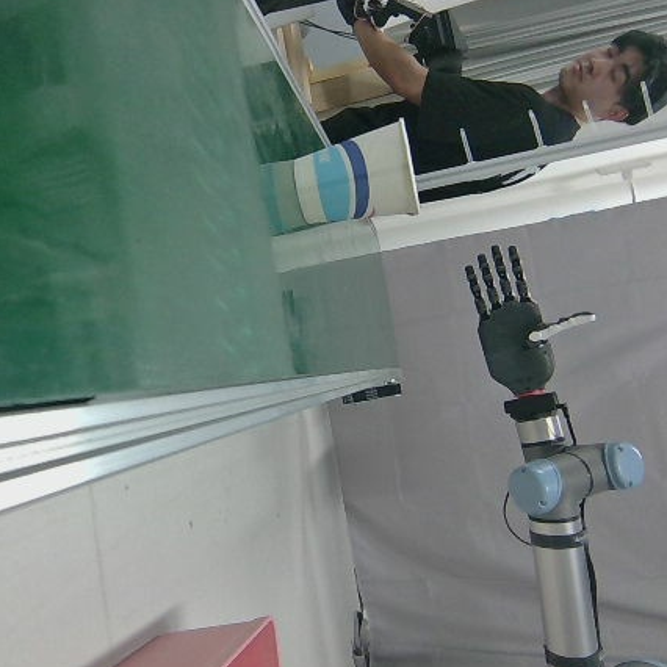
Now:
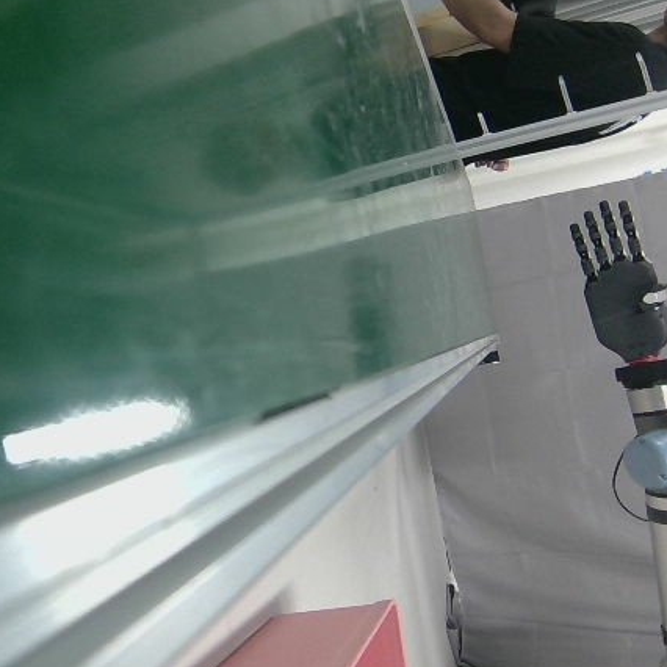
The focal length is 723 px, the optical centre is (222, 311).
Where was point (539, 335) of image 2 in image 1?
[442, 370]
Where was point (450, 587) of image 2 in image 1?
[358, 615]
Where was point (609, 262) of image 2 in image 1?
[500, 302]
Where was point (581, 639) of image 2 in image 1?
[480, 663]
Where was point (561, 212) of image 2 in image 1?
[463, 254]
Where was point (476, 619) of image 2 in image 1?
[383, 645]
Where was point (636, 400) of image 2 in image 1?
[524, 431]
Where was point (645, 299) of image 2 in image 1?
[531, 337]
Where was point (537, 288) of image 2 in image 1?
[440, 325]
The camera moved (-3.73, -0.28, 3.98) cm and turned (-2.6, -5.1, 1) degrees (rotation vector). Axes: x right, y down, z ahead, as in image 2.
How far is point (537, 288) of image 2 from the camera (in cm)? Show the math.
Same point in image 1: (440, 325)
Lens distortion: small
With the camera's turn undone = (440, 325) rotated by (2.6, 5.1, -1) degrees = (512, 288)
Shift in x = 512 - 537 = -25 px
Pixels from centre = 512 - 222 = 290 px
Depth = (focal length × move right - pixels from centre × move ahead) / shift = (723 × (-3.73) - 290 × 3.98) / (-25) = (-2696.79 - 1154.2) / (-25) = -3850.99 / (-25) = 154.0 cm
